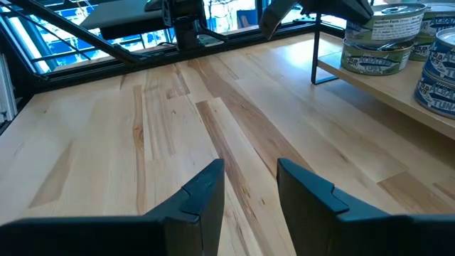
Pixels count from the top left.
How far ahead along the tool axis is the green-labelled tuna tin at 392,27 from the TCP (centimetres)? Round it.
20 cm

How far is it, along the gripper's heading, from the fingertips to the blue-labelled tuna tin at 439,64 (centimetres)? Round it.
13 cm

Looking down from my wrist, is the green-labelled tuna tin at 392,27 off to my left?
No

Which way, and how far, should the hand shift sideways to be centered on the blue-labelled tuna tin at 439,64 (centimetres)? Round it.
18 cm to the right

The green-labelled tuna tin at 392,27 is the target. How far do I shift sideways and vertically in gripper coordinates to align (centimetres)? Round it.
18 cm to the right, 7 cm up

